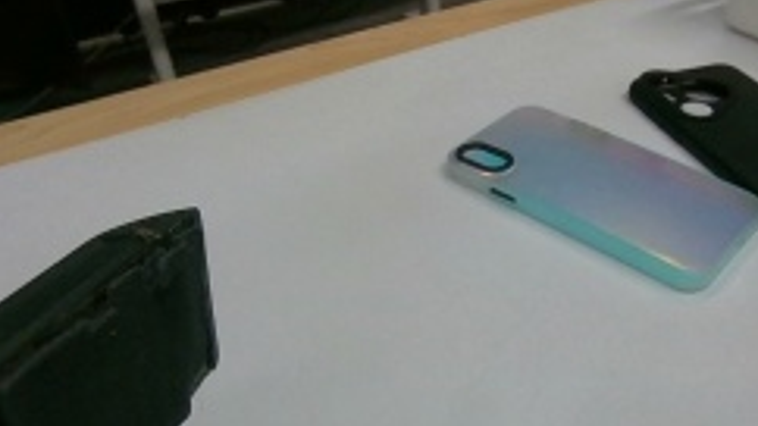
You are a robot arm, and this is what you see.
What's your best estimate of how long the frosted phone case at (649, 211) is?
5.5 in.

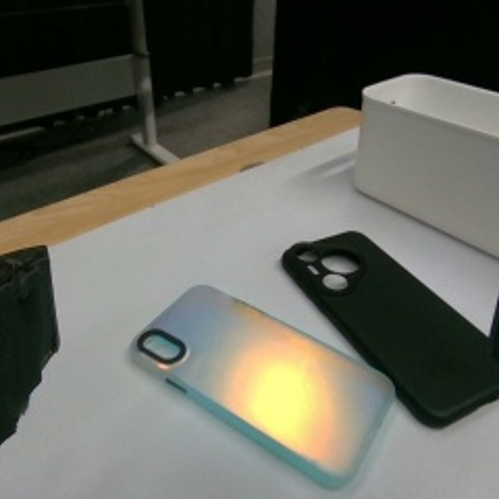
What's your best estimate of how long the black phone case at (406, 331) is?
6.2 in.

